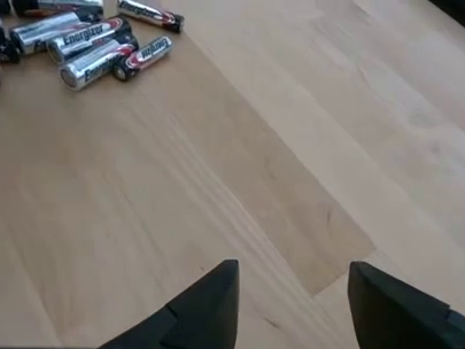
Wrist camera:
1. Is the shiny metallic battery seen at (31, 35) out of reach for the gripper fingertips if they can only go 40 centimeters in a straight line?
no
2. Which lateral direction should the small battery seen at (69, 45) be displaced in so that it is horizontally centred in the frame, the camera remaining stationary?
right
